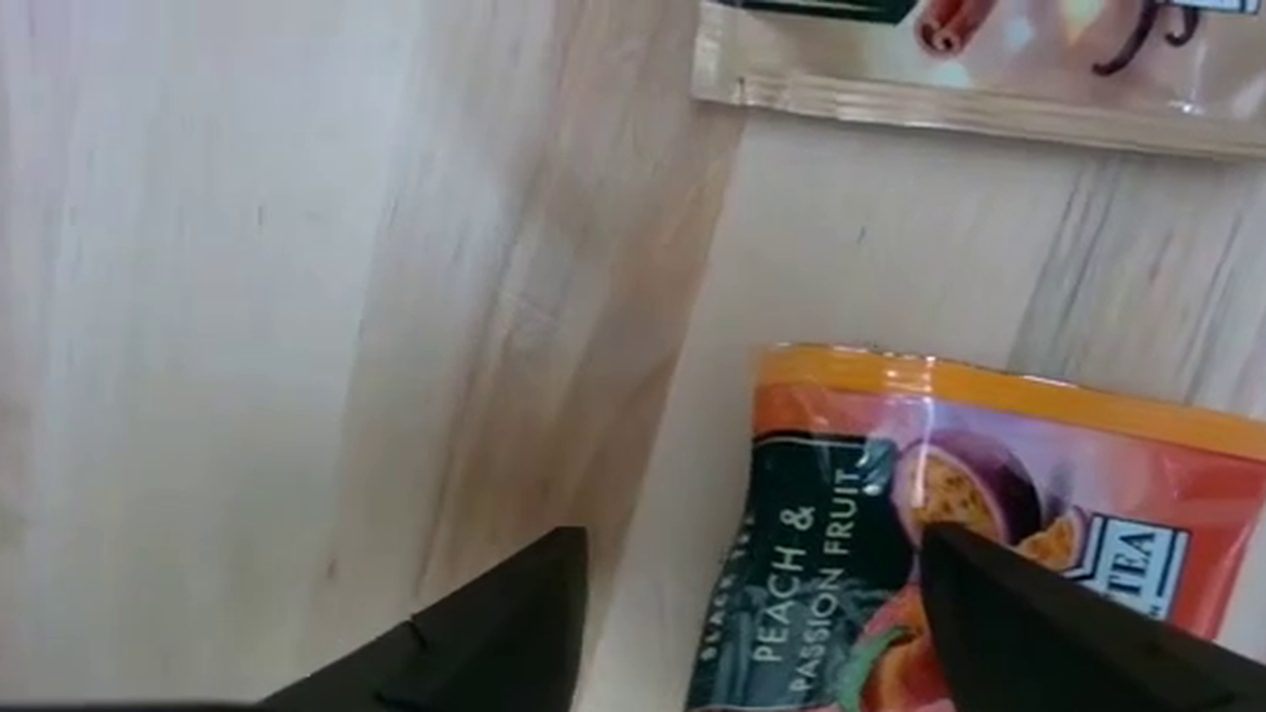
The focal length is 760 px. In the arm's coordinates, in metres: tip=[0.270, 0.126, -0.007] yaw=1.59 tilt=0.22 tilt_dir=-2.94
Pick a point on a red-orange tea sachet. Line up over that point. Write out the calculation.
Red-orange tea sachet: at (893, 616)
Spot straight below the gripper: (760, 563)
Error right in the image ≈ 0.018 m
Error up in the image ≈ -0.007 m
Image right, in the arm's axes = (cos(yaw), sin(yaw)) = (cos(1.59), sin(1.59)) = (-0.019, 1.000)
Image up, in the arm's axes = (-sin(yaw), cos(yaw)) = (-1.000, -0.019)
Move = error right · image right + error up · image up = 0.018 · (-0.019, 1.000) + (-0.007) · (-1.000, -0.019) = (0.007, 0.018) m
Target = tip + move = (0.270, 0.126) + (0.007, 0.018) = (0.277, 0.144) m
Distance to move = √(0.007² + 0.018²) = 0.019 m
Lined up already (within 0.02 m)? 0.019 < 0.02, so yes
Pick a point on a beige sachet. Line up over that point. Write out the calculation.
Beige sachet: at (1004, 69)
Spot straight below the gripper: (760, 563)
Error right in the image ≈ 0.028 m
Error up in the image ≈ 0.064 m
Image right, in the arm's axes = (cos(yaw), sin(yaw)) = (cos(1.59), sin(1.59)) = (-0.019, 1.000)
Image up, in the arm's axes = (-sin(yaw), cos(yaw)) = (-1.000, -0.019)
Move = error right · image right + error up · image up = 0.028 · (-0.019, 1.000) + 0.064 · (-1.000, -0.019) = (-0.065, 0.027) m
Target = tip + move = (0.270, 0.126) + (-0.065, 0.027) = (0.205, 0.153) m
Distance to move = √((-0.065)² + 0.027²) = 0.070 m
Lined up already (within 0.02 m)? 0.070 ≥ 0.02, so no
